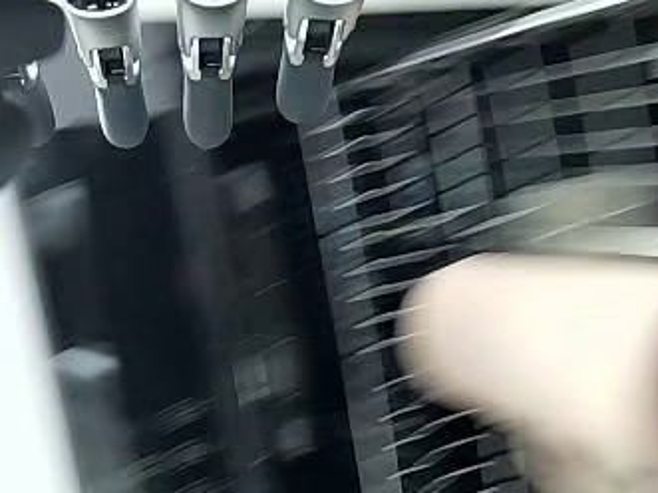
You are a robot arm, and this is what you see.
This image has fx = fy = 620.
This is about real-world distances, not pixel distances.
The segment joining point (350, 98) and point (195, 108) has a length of 222mm.
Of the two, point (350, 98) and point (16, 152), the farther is point (350, 98).
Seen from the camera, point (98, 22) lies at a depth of 134mm.
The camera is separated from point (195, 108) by 178mm.
